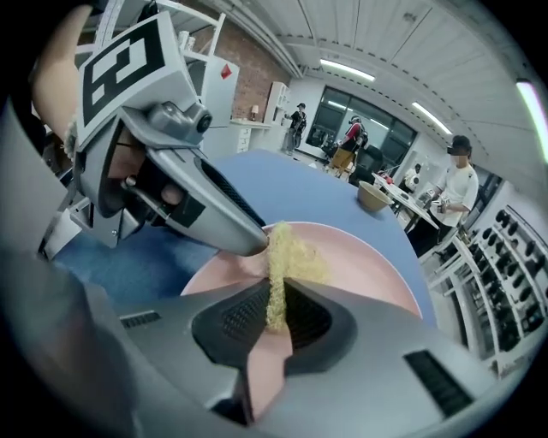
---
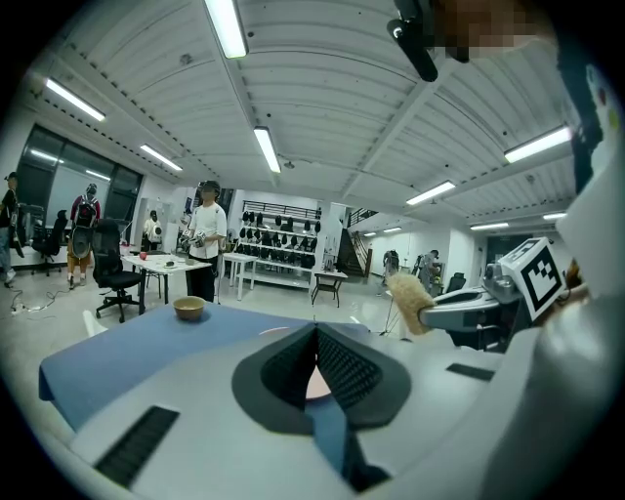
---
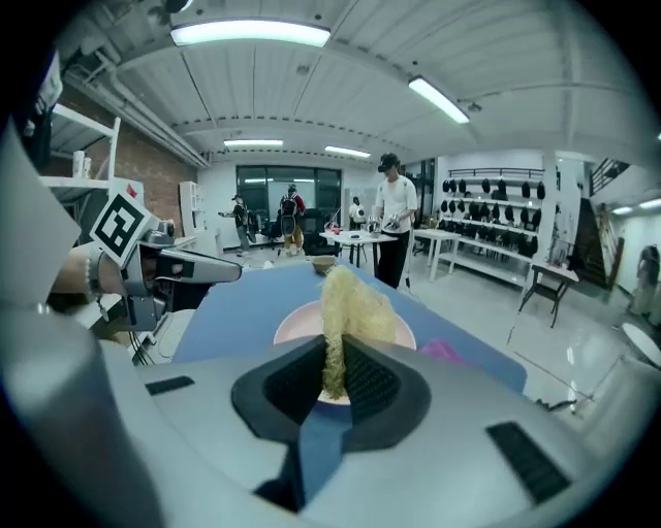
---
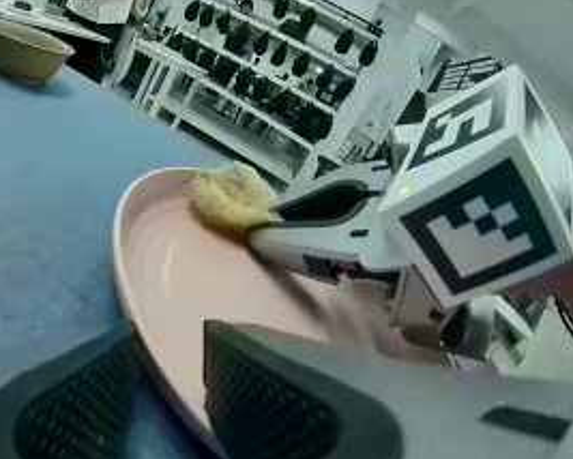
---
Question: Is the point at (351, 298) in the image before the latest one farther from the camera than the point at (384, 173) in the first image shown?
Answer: No

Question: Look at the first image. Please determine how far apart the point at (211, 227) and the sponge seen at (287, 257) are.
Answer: 6.8 centimeters

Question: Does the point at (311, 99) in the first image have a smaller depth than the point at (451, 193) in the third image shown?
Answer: No

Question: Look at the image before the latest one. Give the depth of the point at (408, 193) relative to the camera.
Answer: 150.1 centimeters

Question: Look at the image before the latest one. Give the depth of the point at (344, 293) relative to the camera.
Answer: 11.5 centimeters

